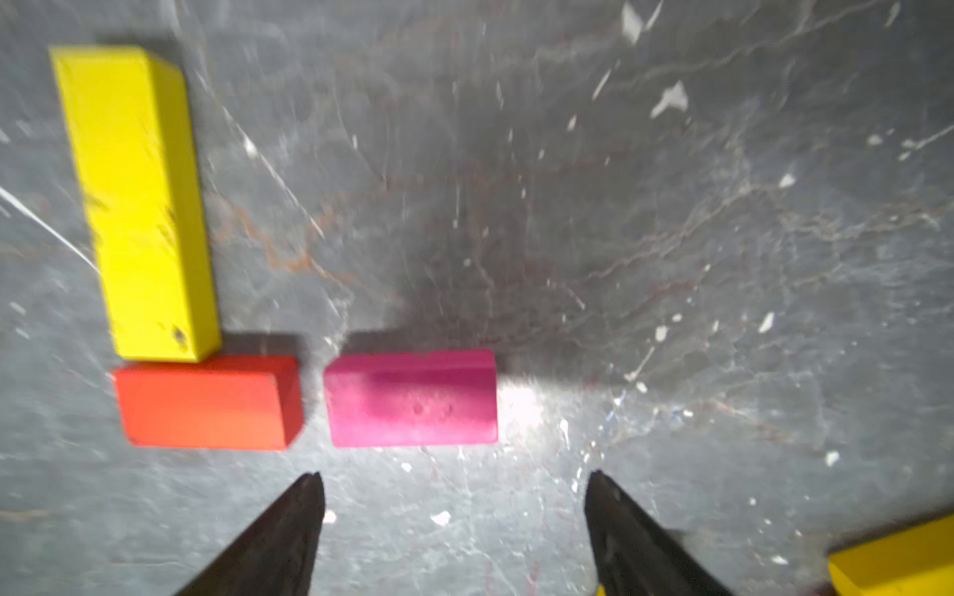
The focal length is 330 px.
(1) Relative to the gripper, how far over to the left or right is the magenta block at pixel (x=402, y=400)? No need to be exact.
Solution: Close to 2 cm to the left.
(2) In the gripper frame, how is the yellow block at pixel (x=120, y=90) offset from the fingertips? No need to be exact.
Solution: Shift 10 cm to the left, 9 cm up and 4 cm forward.
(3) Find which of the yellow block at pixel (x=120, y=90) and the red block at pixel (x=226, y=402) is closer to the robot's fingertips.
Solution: That's the red block.
